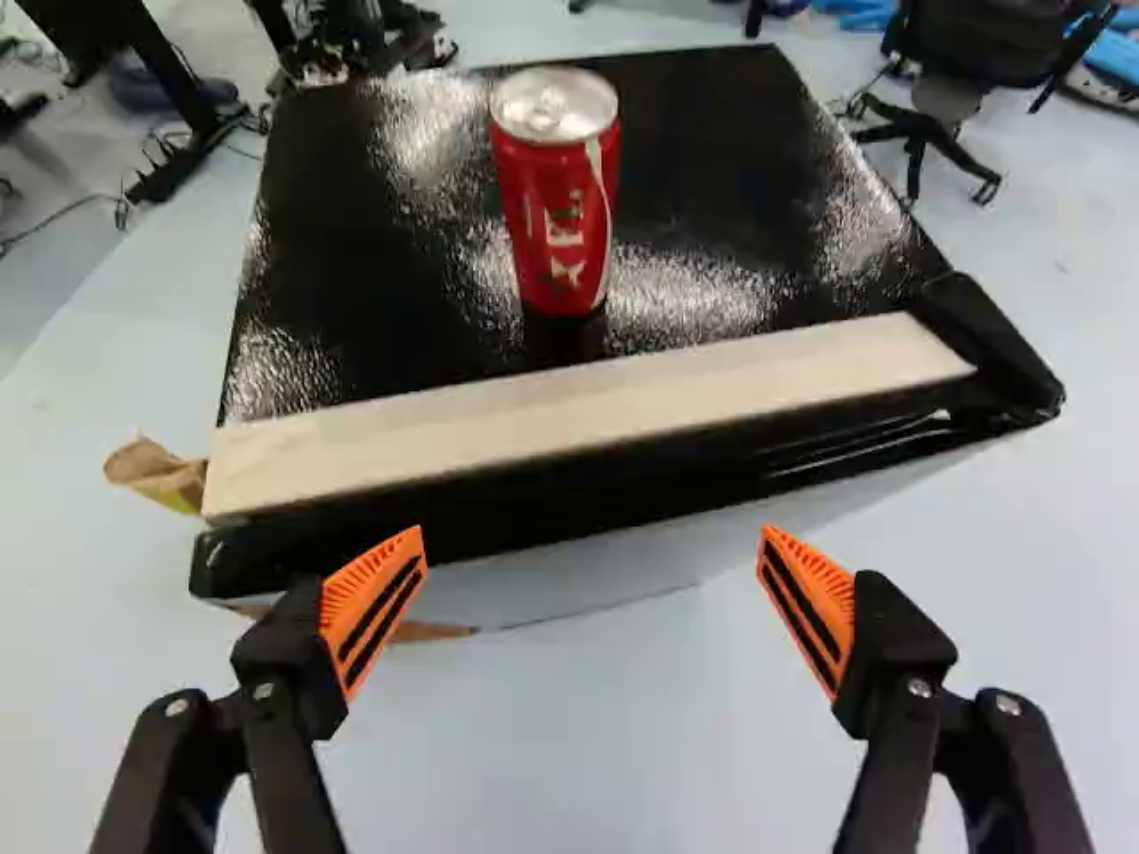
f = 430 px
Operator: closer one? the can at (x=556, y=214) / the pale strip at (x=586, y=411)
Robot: The can.
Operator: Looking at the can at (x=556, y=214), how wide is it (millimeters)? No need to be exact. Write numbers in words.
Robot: Fifty-six millimetres.
